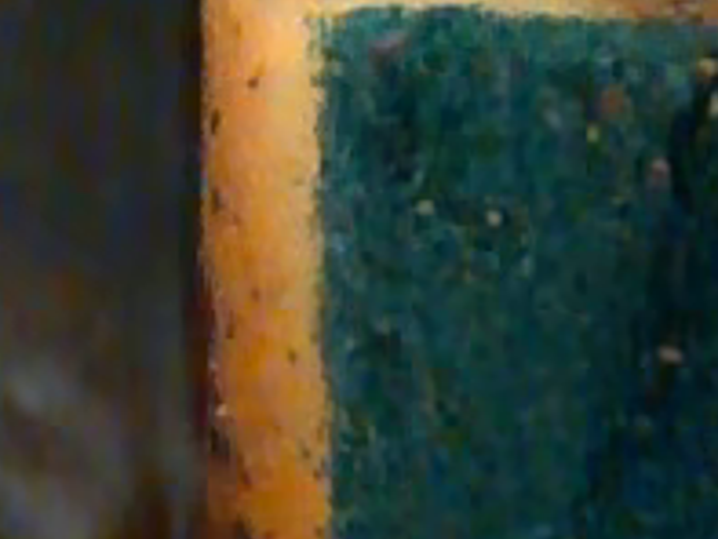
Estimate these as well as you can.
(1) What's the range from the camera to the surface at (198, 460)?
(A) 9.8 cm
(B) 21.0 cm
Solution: (A) 9.8 cm
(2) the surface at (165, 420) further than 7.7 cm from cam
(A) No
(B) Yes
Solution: (B) Yes
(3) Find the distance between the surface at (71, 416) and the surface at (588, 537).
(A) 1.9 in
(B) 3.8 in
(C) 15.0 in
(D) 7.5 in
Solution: (A) 1.9 in
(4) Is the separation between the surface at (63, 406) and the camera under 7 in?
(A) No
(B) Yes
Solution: (B) Yes
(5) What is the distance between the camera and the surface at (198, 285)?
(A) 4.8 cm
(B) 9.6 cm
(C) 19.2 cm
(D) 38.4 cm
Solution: (B) 9.6 cm
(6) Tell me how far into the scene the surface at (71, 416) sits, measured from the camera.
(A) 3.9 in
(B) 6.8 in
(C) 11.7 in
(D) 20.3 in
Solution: (A) 3.9 in
